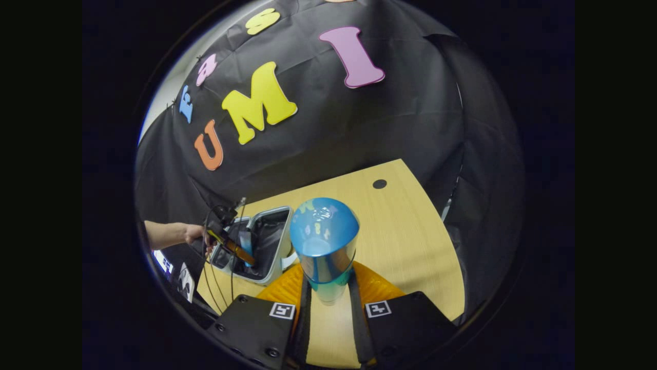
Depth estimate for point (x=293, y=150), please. 75.8 centimeters
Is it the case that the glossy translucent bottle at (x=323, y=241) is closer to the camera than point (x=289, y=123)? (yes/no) yes
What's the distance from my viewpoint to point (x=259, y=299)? 7.4 centimeters
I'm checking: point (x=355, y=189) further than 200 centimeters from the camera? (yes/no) no
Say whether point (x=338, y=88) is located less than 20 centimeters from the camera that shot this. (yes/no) no
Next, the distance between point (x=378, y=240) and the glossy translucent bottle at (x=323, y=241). 44.5 centimeters
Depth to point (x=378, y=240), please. 47.5 centimeters
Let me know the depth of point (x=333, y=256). 7.4 centimeters
